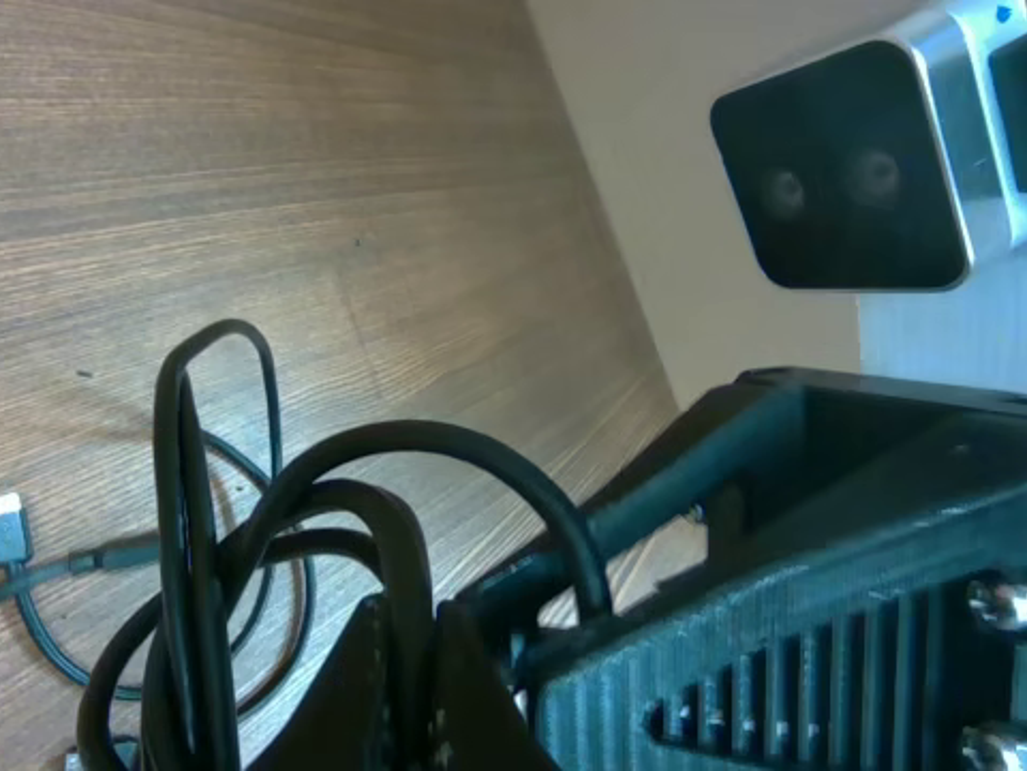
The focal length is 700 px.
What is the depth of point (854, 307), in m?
0.710
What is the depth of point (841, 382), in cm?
12.9
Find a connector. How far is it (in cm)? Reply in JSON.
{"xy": [3, 512], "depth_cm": 27.9}
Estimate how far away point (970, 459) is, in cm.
9.3
